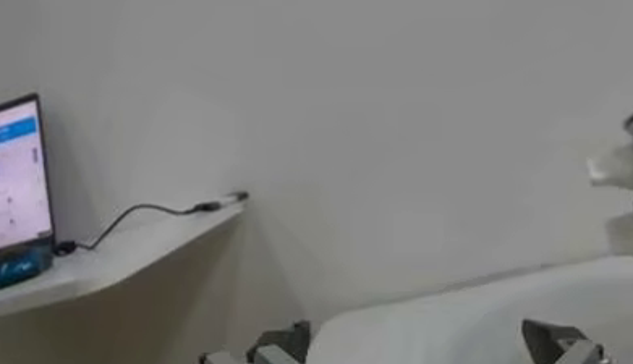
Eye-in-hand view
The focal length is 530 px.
Straight-line distance, the surface at [0, 183] to the surface at [59, 38]: 24.1 cm.
The direct distance between the surface at [42, 182] and the surface at [67, 57] works out to 19.4 cm.
The vector from the surface at [225, 248] to the surface at [237, 215] has a length of 5.8 cm.
The camera's distance to the surface at [94, 309] comes out to 95.5 cm.
Relative to the camera, the surface at [42, 182] sits at a depth of 85.9 cm.
